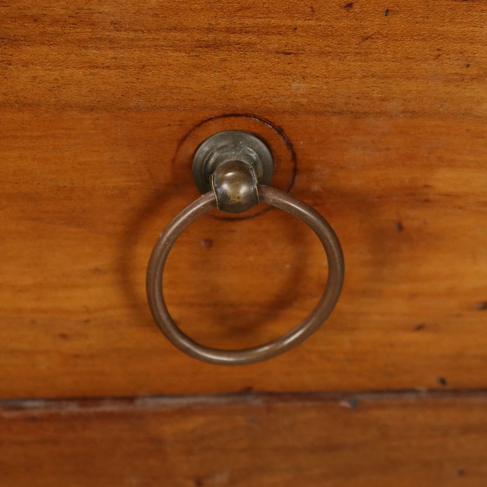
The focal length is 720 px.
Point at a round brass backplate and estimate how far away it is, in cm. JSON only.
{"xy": [231, 152], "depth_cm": 18.5}
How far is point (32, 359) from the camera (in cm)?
22.5
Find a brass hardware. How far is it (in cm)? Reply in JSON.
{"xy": [239, 201], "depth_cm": 17.4}
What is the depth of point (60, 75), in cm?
17.7
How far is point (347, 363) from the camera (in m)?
0.234
